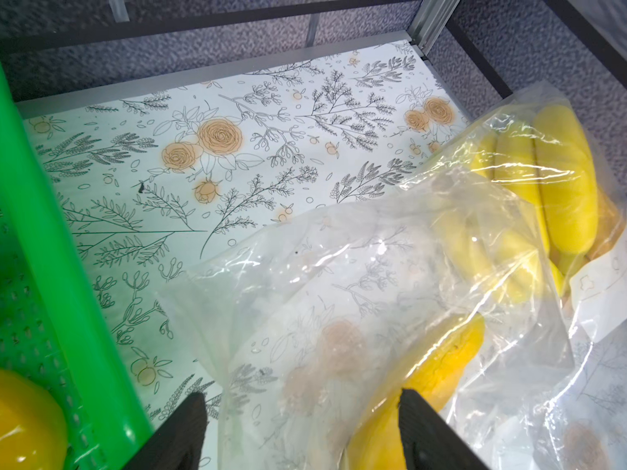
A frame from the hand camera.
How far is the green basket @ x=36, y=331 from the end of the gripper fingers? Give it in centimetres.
17.9cm

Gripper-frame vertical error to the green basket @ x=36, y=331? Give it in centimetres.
3.4cm down

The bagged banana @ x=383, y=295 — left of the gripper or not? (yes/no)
No

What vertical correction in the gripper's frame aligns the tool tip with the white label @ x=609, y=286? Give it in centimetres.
3.0cm down

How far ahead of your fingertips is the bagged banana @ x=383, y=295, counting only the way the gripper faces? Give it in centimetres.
13.2cm

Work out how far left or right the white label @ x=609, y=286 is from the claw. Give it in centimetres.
23.0cm to the right

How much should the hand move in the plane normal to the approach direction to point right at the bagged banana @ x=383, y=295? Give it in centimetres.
7.2cm to the right / 5.5cm down

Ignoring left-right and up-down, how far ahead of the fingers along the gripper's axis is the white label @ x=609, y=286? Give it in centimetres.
10.9cm

